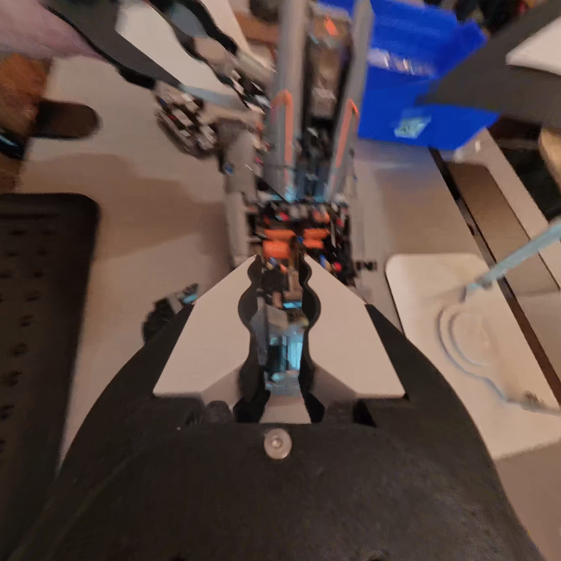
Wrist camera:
* **the point at (216,76) depth (m):** 0.183
* **the point at (484,163) range from camera (m):** 0.442
* **nearest to cam (the point at (460,133)|the point at (302,268)):** point at (302,268)
